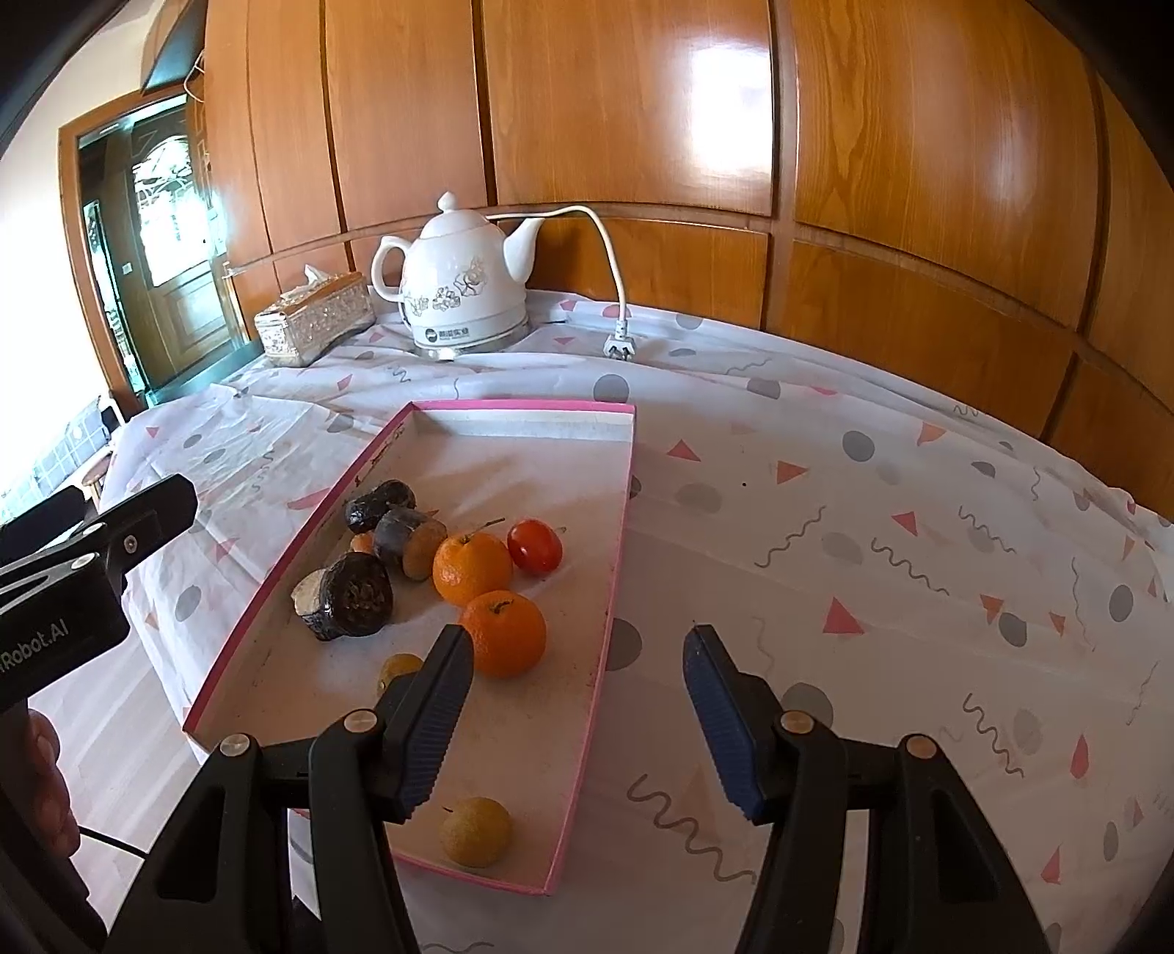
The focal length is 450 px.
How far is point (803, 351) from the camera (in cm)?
42.4
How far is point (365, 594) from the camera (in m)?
0.201
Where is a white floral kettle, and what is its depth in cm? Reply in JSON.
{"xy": [463, 290], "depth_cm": 44.2}
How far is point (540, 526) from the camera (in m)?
0.236
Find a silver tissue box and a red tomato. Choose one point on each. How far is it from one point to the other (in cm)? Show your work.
Silver tissue box: at (312, 318), depth ≈ 54.2 cm
Red tomato: at (534, 545), depth ≈ 23.0 cm
Difference in the image plane ≈ 47.9 cm
Depth difference = 54.2 - 23.0 = 31.2 cm
Straight-line distance = sqrt(difference in the image plane^2 + depth difference^2) = sqrt(47.9^2 + 31.2^2) = 57.2 cm
